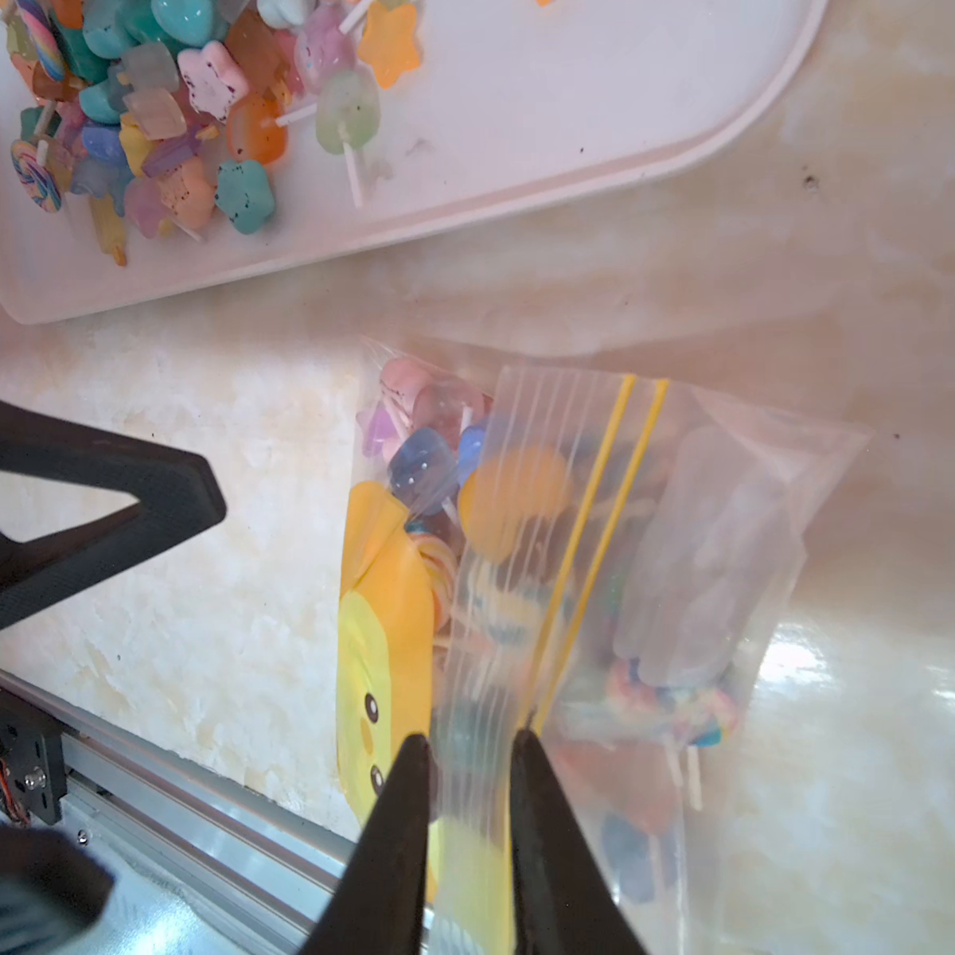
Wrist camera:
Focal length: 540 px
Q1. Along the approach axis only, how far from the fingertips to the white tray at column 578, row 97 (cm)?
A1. 10.7 cm

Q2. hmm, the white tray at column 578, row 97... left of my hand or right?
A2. right

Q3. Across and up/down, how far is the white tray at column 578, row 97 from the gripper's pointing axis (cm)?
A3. right by 3.0 cm; up by 10.5 cm

